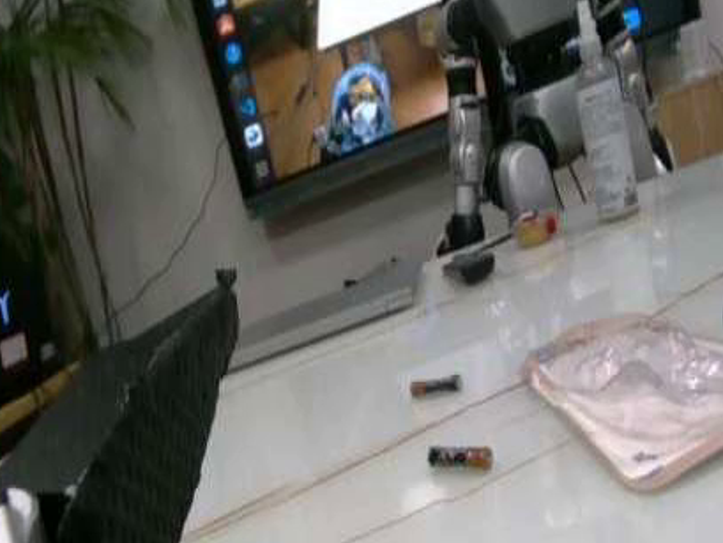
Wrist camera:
Is the camera closer to the surface at 435,167 than to the surface at 716,207?
[a] Yes
[b] No
[b] No
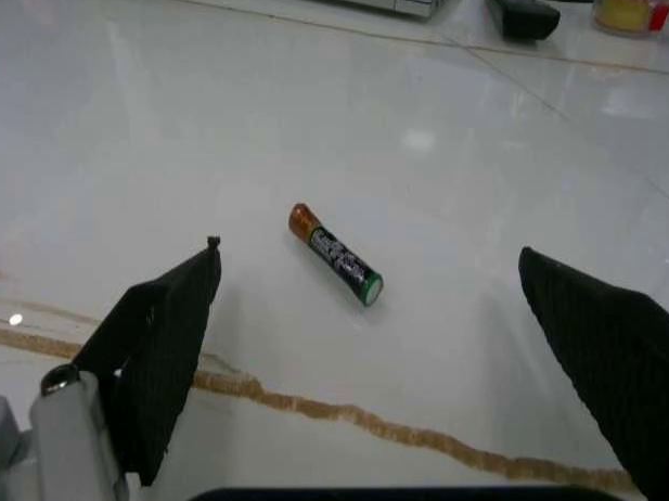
Is the camera closer to the surface at 137,217 than to the surface at 480,97?
[a] Yes
[b] No
[a] Yes
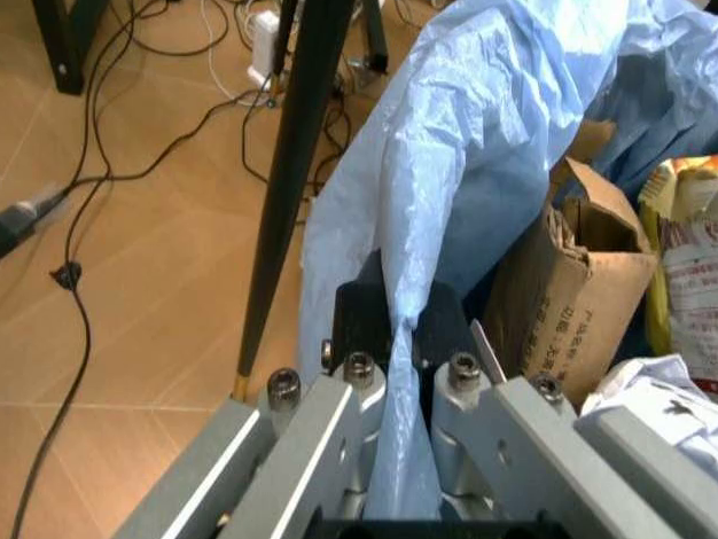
Is the camera closer to the surface at 419,94 than to the surface at 281,52?
[a] No
[b] Yes
[b] Yes
